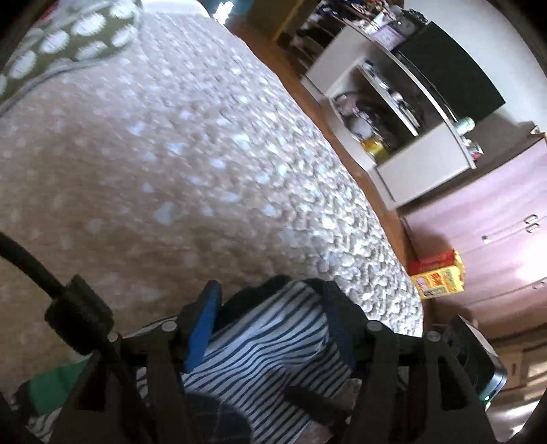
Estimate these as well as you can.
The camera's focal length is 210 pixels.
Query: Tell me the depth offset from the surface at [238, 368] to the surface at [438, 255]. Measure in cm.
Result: ~90.3 cm
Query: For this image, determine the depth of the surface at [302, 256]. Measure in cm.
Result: ~18.4 cm
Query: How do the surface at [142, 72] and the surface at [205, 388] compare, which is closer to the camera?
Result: The surface at [205, 388]
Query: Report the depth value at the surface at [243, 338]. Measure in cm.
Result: ~9.9 cm
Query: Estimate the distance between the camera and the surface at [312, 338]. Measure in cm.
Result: ~11.7 cm
